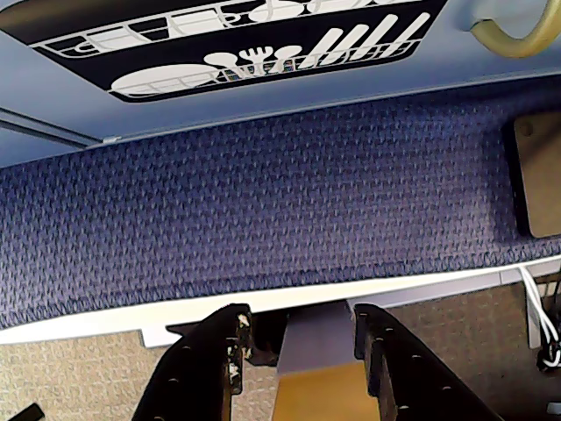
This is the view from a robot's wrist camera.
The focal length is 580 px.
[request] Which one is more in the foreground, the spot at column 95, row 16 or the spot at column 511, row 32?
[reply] the spot at column 95, row 16
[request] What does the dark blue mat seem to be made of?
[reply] Woven fabric or fibre
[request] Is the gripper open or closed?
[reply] Open
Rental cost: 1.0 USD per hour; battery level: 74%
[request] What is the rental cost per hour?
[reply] 1.0 USD
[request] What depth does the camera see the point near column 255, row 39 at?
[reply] ~17.3 centimetres
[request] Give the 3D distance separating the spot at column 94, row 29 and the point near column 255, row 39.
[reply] ~4.8 centimetres
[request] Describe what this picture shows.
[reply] A robot gripper's black fingers are seen over the edge of a surface covered with a dark blue woven mat, with a black panel of white dish and utensil drawings at the top and a beige floor below.
